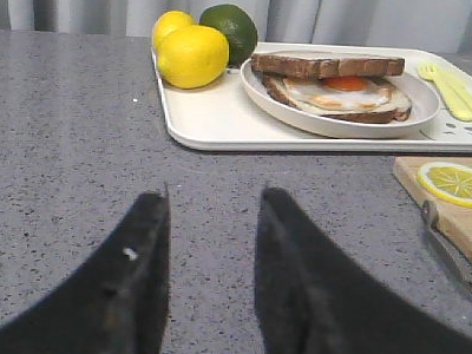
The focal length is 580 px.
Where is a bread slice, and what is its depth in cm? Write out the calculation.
Pixel: (308, 65)
Opposite edges: (251, 64), (404, 64)
Span in the image = 404 - 251 = 153 px
Actual span ~ 15.1 cm
Depth = focal length * actual span / span in the image = 580 * 15.1 / 153 = 57.2 cm
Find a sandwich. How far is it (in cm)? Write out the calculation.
Pixel: (326, 84)
Opposite edges: (262, 82), (401, 91)
Span in the image = sqrt((401 - 262)**2 + (91 - 82)**2) = 139 px
Actual span ~ 14.4 cm
Depth = focal length * actual span / span in the image = 580 * 14.4 / 139 = 60.1 cm
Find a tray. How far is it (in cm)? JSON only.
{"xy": [211, 118], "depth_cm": 54.1}
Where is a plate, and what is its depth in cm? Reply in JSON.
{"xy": [426, 104], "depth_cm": 58.0}
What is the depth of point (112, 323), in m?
0.072
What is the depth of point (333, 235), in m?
0.397
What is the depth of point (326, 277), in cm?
8.4
